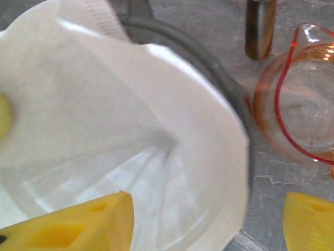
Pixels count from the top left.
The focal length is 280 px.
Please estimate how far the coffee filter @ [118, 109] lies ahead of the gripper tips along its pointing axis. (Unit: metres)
0.033 metres
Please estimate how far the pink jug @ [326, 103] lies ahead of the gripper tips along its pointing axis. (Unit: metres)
0.158 metres
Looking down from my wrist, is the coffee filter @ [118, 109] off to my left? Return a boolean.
true
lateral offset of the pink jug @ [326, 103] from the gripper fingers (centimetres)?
10.8 centimetres to the right
